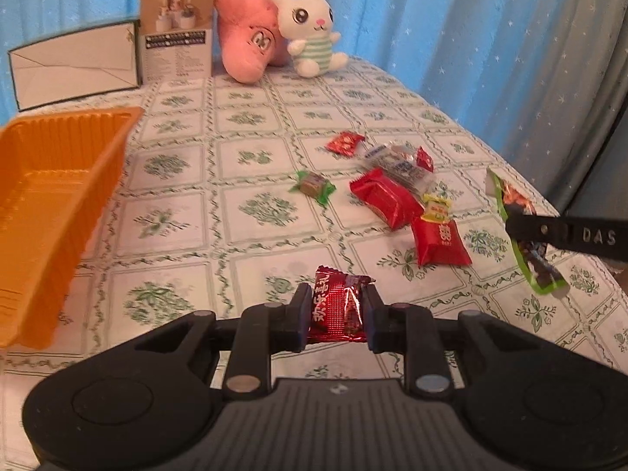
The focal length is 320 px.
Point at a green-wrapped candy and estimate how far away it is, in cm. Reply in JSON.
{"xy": [314, 186], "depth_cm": 30.7}
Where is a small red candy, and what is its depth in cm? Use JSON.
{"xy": [345, 142], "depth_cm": 38.0}
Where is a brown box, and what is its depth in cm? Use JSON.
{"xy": [178, 30], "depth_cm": 43.6}
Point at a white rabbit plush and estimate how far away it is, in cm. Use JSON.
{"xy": [310, 32], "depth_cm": 50.8}
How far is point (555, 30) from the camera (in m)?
0.760
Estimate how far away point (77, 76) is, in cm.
38.2
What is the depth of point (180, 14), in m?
0.420
